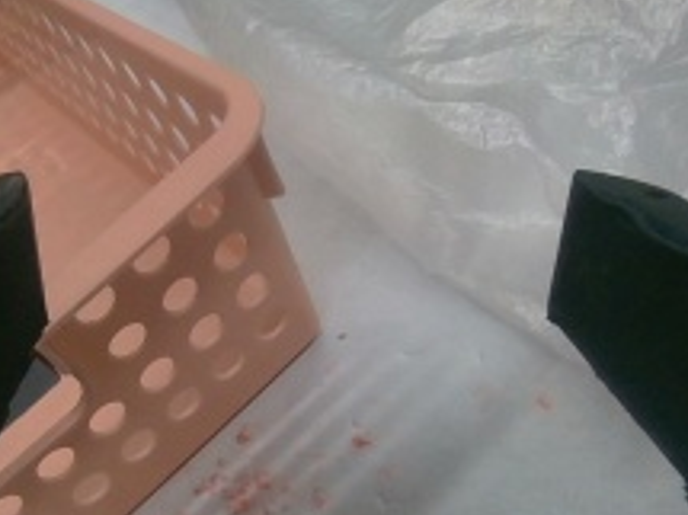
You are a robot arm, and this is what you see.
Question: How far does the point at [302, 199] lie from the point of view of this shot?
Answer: 9.3 in

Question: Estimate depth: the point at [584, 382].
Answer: 6.9 in

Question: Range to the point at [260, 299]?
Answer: 6.8 in

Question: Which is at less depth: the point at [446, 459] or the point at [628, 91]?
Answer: the point at [446, 459]

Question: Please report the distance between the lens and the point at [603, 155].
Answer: 8.5 in

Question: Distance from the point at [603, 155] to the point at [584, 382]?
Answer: 3.0 in

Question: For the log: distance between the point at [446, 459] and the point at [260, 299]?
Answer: 2.3 in

